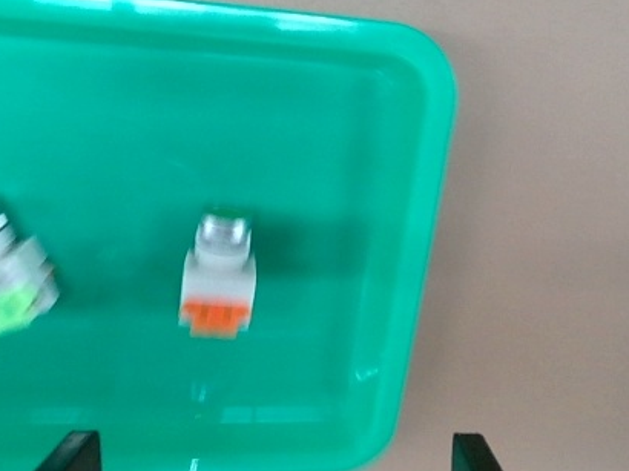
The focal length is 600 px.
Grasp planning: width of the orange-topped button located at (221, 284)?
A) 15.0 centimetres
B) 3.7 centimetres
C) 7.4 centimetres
B
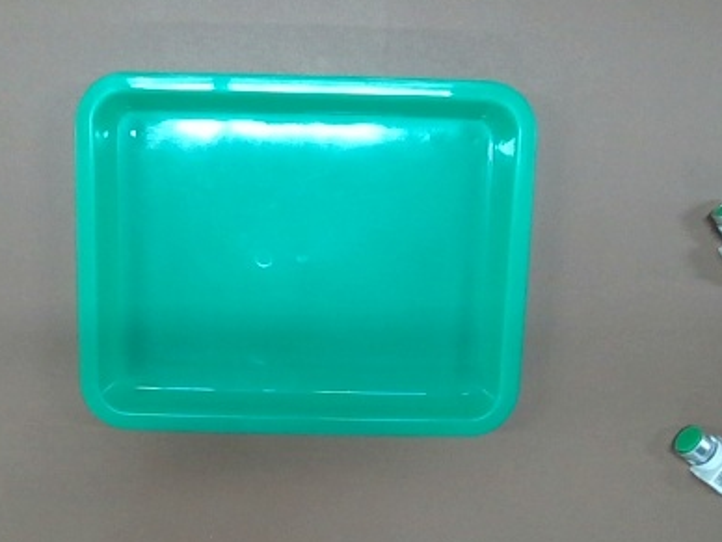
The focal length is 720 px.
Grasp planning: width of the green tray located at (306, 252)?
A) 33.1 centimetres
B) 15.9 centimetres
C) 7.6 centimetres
A
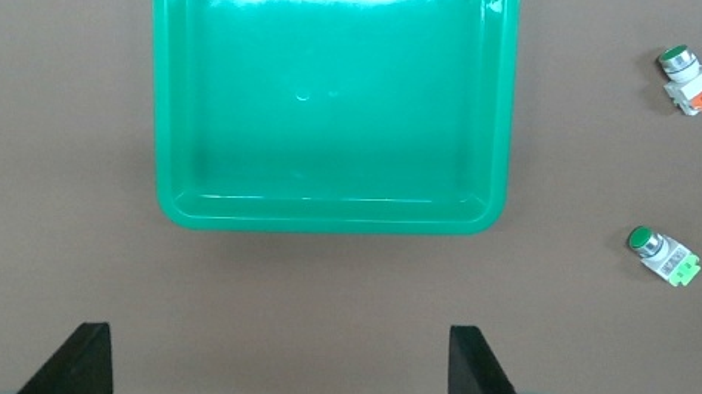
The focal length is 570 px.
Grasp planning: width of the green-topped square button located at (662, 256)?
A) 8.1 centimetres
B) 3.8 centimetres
B
